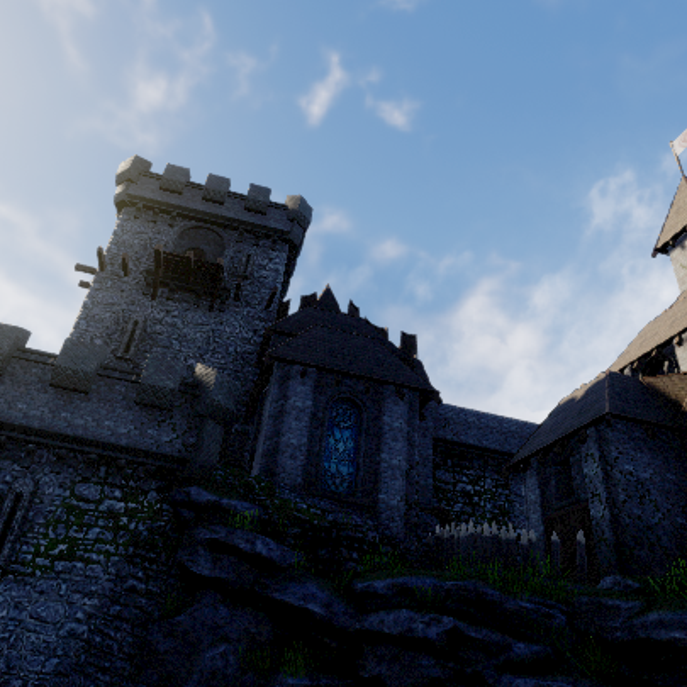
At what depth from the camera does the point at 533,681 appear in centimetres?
1248

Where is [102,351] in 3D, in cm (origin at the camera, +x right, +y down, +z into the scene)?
(-887, 29, 1912)

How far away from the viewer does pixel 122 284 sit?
27.6m

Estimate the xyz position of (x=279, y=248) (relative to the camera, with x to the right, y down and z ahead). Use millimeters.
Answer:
(-3931, -5659, 31578)

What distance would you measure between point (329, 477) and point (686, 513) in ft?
39.5

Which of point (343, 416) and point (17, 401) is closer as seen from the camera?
point (17, 401)

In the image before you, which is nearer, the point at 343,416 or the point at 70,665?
the point at 70,665

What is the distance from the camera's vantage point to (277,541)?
1702cm

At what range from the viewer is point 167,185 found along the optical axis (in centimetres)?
3056

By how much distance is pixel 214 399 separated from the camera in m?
19.4

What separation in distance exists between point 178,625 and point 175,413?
6718 mm

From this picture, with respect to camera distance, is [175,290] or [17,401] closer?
[17,401]

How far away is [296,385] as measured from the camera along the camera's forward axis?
2108 centimetres

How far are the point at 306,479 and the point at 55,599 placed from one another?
342 inches

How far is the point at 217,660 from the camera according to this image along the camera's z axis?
49.6 feet

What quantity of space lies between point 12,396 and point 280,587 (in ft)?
36.2

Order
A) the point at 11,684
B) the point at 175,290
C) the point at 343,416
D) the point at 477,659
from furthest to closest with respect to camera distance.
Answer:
1. the point at 175,290
2. the point at 343,416
3. the point at 11,684
4. the point at 477,659

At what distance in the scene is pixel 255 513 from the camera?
17.7m

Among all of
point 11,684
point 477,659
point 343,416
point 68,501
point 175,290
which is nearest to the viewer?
point 477,659

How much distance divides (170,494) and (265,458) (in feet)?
11.5

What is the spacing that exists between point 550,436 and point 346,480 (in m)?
9.23

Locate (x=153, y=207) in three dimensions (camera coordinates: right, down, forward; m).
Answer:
(-11.08, -7.89, 30.13)

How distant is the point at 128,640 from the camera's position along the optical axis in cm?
1576
